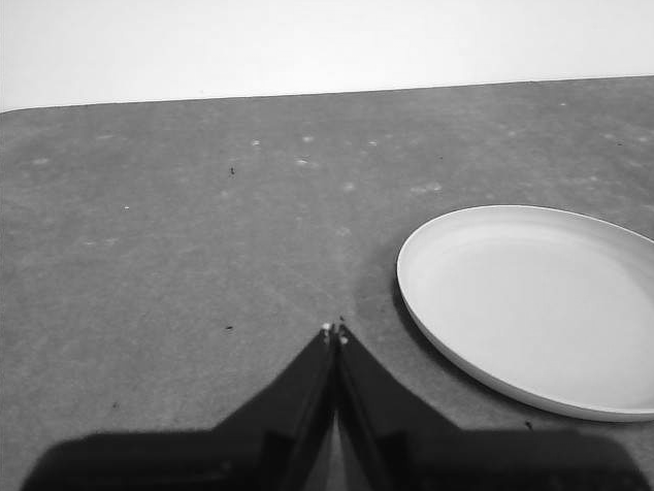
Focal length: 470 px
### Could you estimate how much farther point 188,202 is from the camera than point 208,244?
6.0 cm

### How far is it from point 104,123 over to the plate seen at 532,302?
56.9 cm

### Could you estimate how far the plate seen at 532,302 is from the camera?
31.7 cm

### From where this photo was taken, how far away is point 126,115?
65.6 cm

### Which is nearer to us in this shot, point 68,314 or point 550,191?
Point 68,314

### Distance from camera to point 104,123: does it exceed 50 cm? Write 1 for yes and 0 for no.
1

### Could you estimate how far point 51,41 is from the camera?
63.7 cm

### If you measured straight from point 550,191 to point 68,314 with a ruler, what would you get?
43.4 cm

